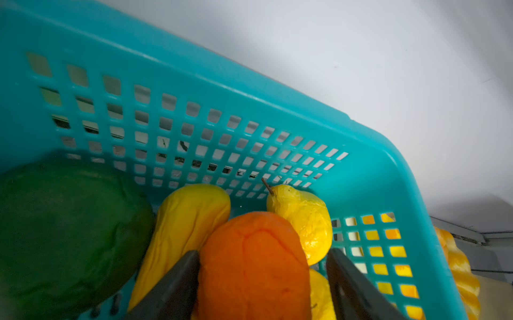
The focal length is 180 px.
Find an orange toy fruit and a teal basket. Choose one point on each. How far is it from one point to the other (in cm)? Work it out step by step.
Orange toy fruit: at (253, 278), depth ≈ 6.8 cm
Teal basket: at (115, 94), depth ≈ 8.3 cm
Offset in the image plane ≈ 9.6 cm
Depth offset = 8.3 − 6.8 = 1.5 cm
Straight-line distance = √(offset in the image plane² + depth offset²) = √(9.6² + 1.5²) = 9.7 cm
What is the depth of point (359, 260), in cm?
14.0
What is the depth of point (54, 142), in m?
0.10
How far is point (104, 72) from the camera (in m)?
0.07
